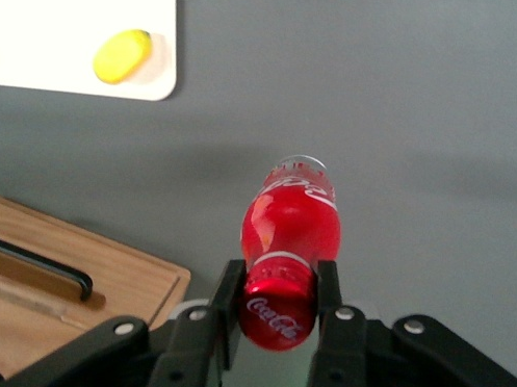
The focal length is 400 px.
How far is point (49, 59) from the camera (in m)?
0.537
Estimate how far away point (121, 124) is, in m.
0.557
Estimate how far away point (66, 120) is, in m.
0.560
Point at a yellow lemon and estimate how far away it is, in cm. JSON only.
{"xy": [126, 50], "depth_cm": 48.3}
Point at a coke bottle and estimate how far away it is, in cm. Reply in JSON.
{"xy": [290, 230], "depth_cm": 17.1}
